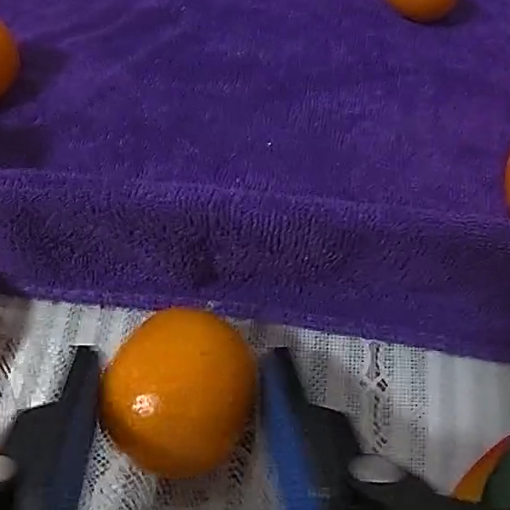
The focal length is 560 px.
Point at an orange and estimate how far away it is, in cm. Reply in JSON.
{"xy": [178, 387], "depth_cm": 9.8}
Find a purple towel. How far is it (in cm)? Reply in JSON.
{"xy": [218, 125], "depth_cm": 17.6}
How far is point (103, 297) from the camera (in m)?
0.14
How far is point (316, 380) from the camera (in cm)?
12.5
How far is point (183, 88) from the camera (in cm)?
18.9
